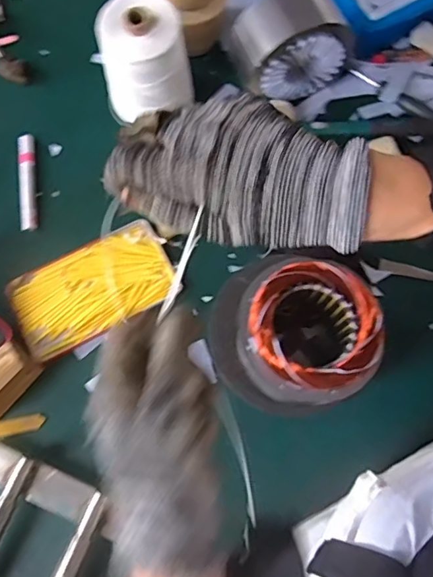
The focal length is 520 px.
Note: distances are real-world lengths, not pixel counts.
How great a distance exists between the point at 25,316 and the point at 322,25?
511 millimetres

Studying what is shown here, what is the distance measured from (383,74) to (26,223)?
0.547 meters

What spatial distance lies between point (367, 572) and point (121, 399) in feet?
0.845

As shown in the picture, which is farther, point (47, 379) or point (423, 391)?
point (423, 391)

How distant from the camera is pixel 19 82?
2.478 feet

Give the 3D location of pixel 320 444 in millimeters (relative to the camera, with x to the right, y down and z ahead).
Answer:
(146, 219, 754)

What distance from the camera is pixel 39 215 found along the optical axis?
0.696 m

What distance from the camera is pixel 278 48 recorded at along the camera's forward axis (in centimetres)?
62.9

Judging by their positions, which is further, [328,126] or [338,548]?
[328,126]

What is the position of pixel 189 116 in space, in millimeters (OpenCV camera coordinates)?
(-15, -94, 278)

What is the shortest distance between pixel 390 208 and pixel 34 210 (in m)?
0.540

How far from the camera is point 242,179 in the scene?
0.262m

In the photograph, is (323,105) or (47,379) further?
(323,105)

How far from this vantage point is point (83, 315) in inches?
25.92

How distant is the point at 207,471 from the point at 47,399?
425 millimetres

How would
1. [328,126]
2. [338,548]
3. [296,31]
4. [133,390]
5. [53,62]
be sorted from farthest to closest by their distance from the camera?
[53,62] → [328,126] → [296,31] → [338,548] → [133,390]

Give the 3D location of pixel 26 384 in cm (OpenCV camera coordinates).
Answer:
(-22.7, 11.3, 63.4)

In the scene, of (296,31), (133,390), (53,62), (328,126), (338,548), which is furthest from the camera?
(53,62)

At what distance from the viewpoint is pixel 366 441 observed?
74.7cm

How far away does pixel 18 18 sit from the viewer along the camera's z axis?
2.534 feet

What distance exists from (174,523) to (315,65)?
609 mm

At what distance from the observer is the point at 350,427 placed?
749 millimetres

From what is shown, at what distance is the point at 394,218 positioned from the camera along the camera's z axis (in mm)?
270
